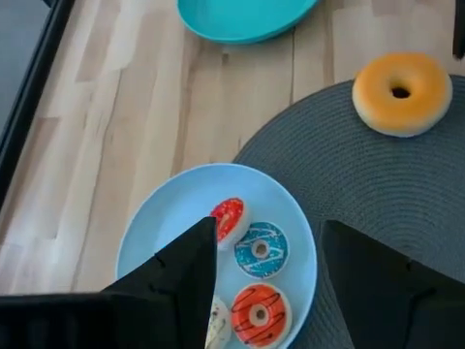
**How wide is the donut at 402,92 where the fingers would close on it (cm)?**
Approximately 8.1 cm

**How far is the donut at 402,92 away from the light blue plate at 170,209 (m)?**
Approximately 0.246 m

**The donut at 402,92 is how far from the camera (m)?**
Approximately 0.284 m

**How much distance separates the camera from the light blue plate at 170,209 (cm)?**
Approximately 31.5 cm

